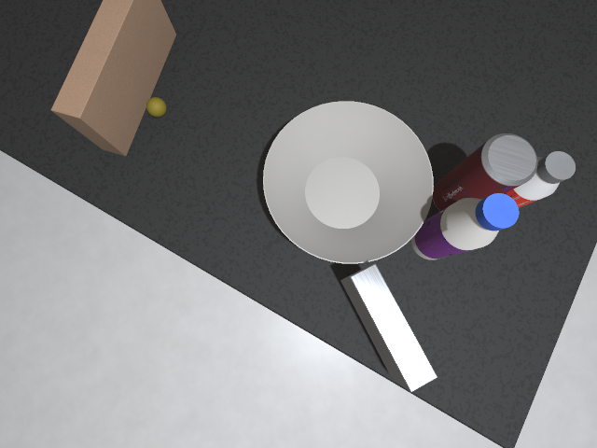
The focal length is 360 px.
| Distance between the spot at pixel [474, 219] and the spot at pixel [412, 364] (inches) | 5.9 |
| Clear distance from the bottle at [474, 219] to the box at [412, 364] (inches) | 2.8 |
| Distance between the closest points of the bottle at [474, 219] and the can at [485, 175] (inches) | 0.5 |
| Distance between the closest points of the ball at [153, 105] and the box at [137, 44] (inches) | 0.3 |
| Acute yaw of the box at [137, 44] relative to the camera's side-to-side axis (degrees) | 74 |
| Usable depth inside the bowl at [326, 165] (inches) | 2.1 |
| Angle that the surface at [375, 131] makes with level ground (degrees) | 48 |
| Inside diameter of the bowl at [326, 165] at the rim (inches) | 7.6 |
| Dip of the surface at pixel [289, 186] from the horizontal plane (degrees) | 47 |
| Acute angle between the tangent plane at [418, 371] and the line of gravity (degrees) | 90 |
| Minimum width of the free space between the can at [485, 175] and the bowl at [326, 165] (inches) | 0.7 |
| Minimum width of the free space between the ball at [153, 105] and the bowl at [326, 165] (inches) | 6.6 |
